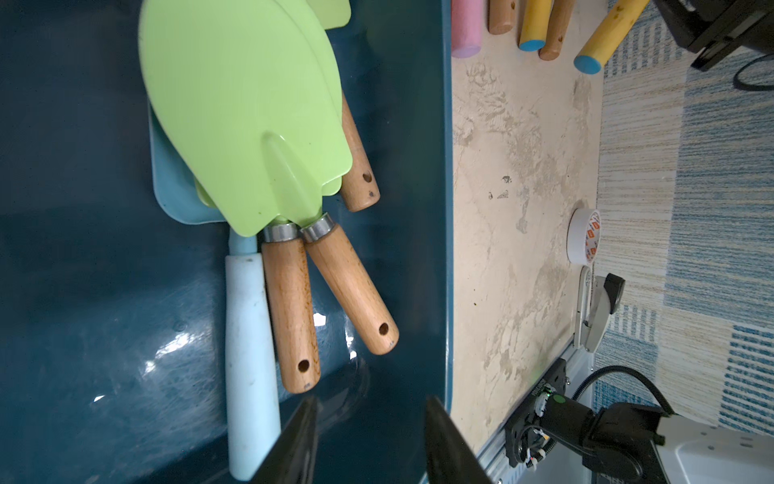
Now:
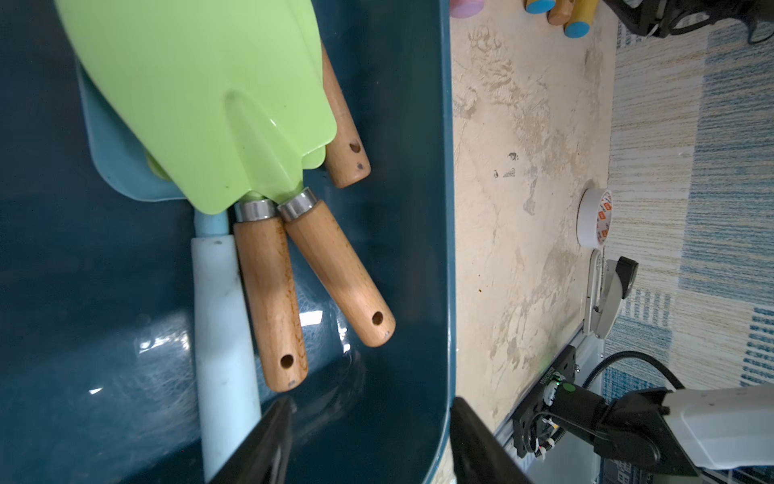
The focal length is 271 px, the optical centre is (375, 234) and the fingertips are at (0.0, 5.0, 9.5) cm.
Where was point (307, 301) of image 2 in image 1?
[319, 312]
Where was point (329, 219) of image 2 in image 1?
[344, 241]
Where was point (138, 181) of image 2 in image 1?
[185, 207]
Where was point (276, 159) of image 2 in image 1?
[300, 189]
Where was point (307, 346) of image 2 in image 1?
[319, 353]
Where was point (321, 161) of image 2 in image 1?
[337, 188]
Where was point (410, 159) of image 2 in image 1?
[416, 189]
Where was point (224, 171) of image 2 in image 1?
[258, 199]
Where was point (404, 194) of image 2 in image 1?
[410, 218]
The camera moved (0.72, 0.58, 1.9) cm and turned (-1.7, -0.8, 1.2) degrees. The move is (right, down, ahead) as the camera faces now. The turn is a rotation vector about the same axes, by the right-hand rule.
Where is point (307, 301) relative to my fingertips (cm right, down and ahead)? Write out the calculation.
Match in image 1: (319, 312)
Lens distortion: small
Without the rotation = (319, 312) rotated by (1.7, 0.8, -1.2) degrees = (325, 304)
Shift in x = 325 - 307 = 18 px
Pixels from centre = 325 - 375 = -50 px
Depth = (focal length · move right - pixels from centre · move ahead) / shift = (271 · 0.72 - (-50) · 1.9) / 18 = (195.12 - (-95)) / 18 = 290.12 / 18 = 16.1 cm
Right of the camera ≈ -4.0 cm
Down from the camera ≈ 3.7 cm
Offset = (right, down, depth) - fingertips = (-4.0, 3.7, 16.1) - (0.0, 5.0, 9.5) = (-4.0, -1.3, 6.6) cm
If I closed now, would that point be between the fingertips? no
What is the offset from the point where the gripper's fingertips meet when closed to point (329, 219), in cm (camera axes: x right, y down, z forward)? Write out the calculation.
Match in image 1: (344, 241)
Lens distortion: small
Without the rotation = (344, 241) rotated by (1.7, 0.8, -1.2) degrees = (348, 234)
Shift in x = 348 - 329 = 19 px
Pixels from centre = 348 - 375 = -27 px
Depth = (focal length · move right - pixels from centre · move ahead) / shift = (271 · 0.72 - (-27) · 1.9) / 19 = (195.12 - (-51.3)) / 19 = 246.42 / 19 = 13.0 cm
Right of the camera = (x - centre x) · depth / focal length = (329 - 375) · 13.0 / 271 = -2.2 cm
Down from the camera = (y - centre y) · depth / focal length = (219 - 234) · 13.0 / 271 = -0.7 cm
Offset = (right, down, depth) - fingertips = (-2.2, -0.7, 13.0) - (0.0, 5.0, 9.5) = (-2.2, -5.7, 3.5) cm
If I closed now, would that point be between the fingertips? no
